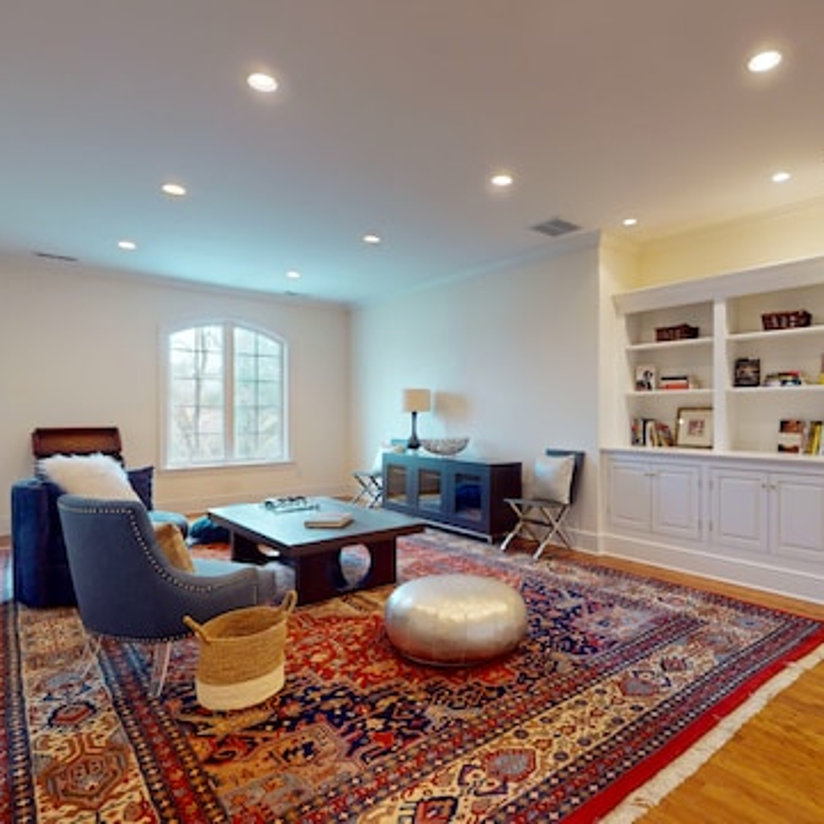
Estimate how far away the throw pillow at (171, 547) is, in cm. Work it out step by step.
Edge pixels: (163, 522), (184, 572)
Physical size ≈ 24.5 cm
Apparent size = √((184 - 163)² + (572 - 522)²) = 54 px
Focal length ≈ 600 px
Depth = focal length · physical size / apparent size = 600 · 24.5 / 54 = 272.2 cm
